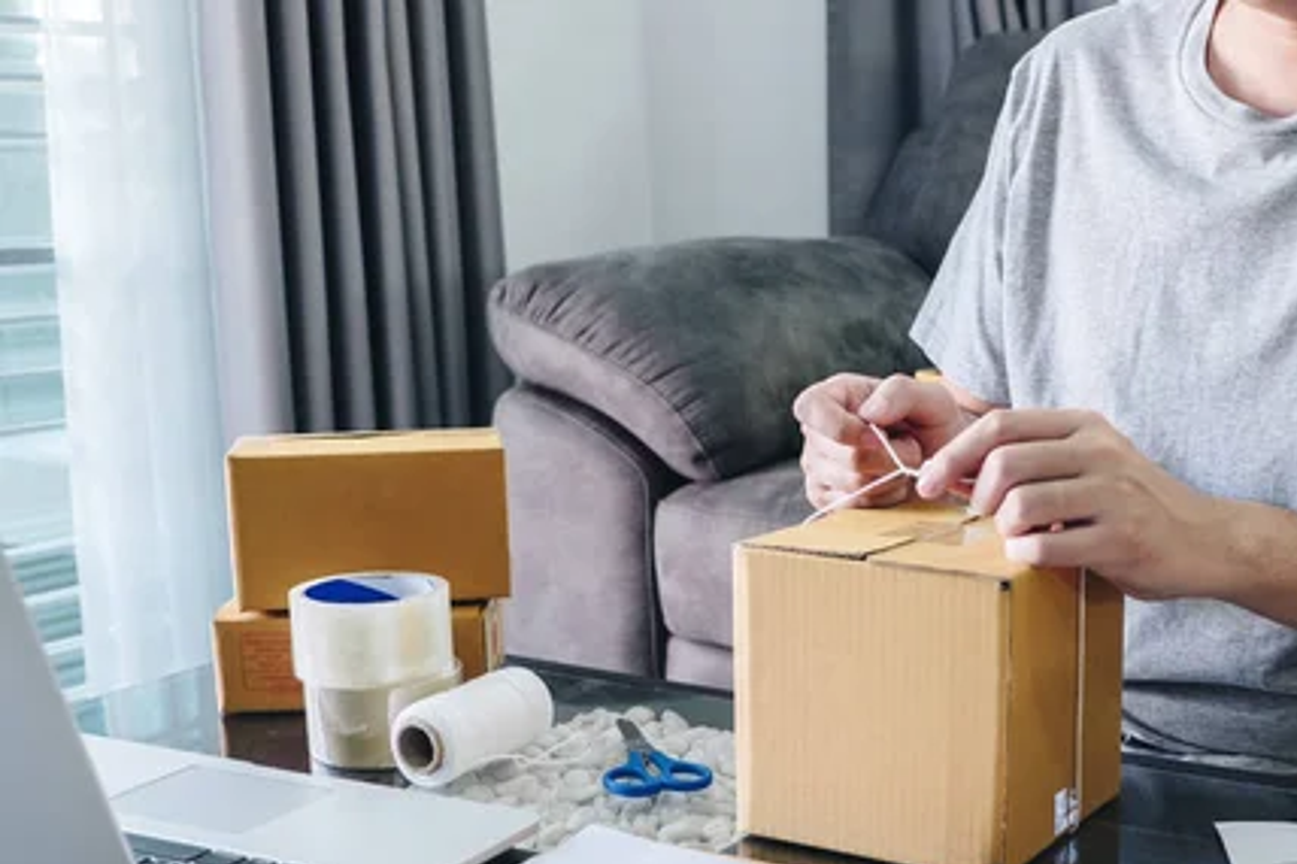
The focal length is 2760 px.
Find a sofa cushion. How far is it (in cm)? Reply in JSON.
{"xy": [710, 338], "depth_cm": 272.3}
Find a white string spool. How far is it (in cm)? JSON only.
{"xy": [471, 726], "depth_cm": 143.7}
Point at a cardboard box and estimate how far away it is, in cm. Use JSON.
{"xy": [922, 692], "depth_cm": 130.4}
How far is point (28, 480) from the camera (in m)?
2.663
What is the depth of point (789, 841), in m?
1.360
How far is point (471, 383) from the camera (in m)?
3.175
